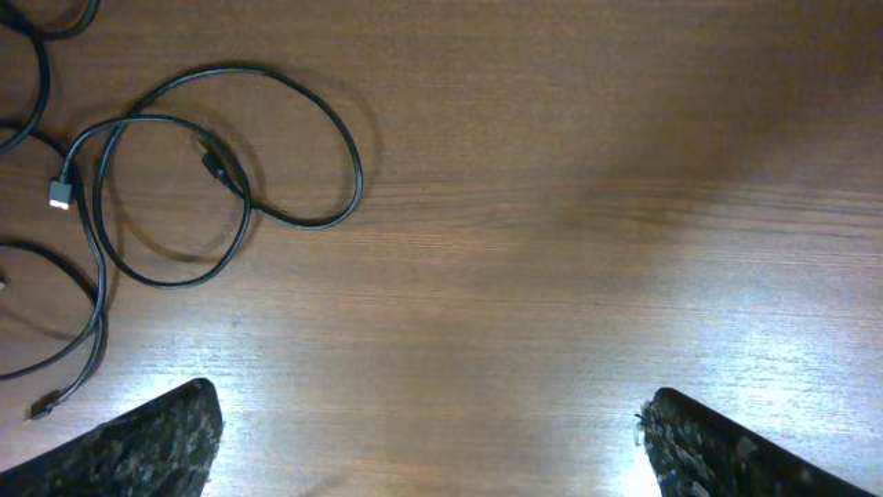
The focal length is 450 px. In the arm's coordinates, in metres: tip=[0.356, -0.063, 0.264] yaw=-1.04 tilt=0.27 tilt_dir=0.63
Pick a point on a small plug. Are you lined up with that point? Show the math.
Small plug: at (60, 187)
Going straight down, the gripper lands at: (451, 227)
Error right in the picture ≈ -0.317 m
Error up in the picture ≈ 0.031 m
Picture right, in the arm's axes = (cos(yaw), sin(yaw)) = (cos(-1.04), sin(-1.04)) = (0.506, -0.862)
Picture up, in the arm's axes = (-sin(yaw), cos(yaw)) = (0.862, 0.506)
Move = error right × picture right + error up × picture up = -0.317 × (0.506, -0.862) + 0.031 × (0.862, 0.506) = (-0.134, 0.289) m
Goal = tip + move = (0.356, -0.063) + (-0.134, 0.289) = (0.222, 0.226) m
Distance to move = √((-0.134)² + 0.289²) = 0.319 m
Lined up (within 0.02 m)? 0.319 ≥ 0.02, so no
